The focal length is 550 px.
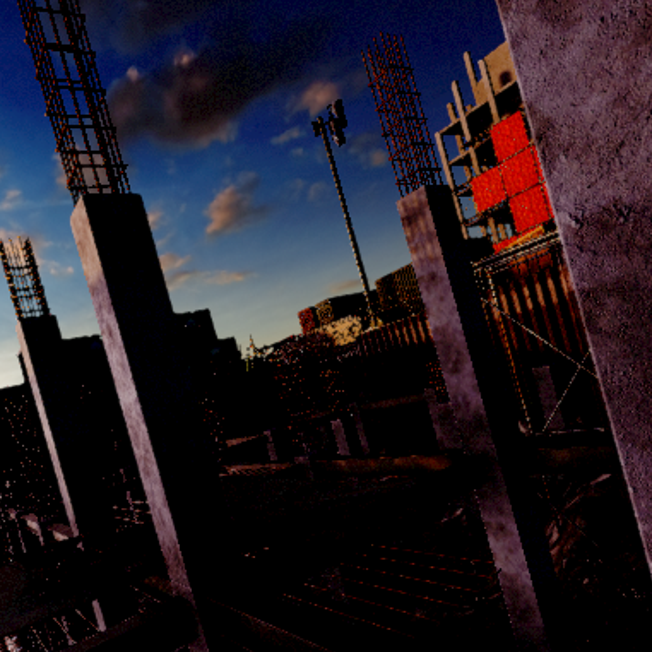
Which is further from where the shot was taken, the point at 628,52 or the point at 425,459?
the point at 425,459

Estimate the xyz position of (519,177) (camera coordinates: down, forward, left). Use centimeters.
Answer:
(-1554, 6230, -2061)

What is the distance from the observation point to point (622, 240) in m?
1.68

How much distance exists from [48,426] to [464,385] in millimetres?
7025

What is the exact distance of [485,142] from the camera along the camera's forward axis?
67.7 m

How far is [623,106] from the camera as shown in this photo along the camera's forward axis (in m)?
1.64

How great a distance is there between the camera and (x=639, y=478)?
1.72 meters

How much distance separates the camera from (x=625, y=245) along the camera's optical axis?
1673 mm

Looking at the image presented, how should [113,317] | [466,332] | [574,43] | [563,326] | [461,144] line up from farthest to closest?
[461,144] > [563,326] > [466,332] > [113,317] > [574,43]

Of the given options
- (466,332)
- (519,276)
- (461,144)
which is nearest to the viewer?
(466,332)

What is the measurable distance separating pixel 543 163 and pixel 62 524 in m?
14.0

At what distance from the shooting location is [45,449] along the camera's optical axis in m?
26.2

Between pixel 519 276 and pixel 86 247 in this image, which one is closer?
pixel 86 247

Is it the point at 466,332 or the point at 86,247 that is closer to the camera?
the point at 86,247

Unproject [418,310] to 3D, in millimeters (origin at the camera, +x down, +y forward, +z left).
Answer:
(-591, 27498, -4481)

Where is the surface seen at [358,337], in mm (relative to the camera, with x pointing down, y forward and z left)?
(789, 28989, -1639)

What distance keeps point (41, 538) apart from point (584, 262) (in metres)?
14.7

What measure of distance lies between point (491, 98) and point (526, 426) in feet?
179

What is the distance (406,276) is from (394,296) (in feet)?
5.11

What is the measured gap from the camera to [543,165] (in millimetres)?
1832

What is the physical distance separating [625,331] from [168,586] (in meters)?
6.48

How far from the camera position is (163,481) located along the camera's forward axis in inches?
203

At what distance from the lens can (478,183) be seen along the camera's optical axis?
217 ft
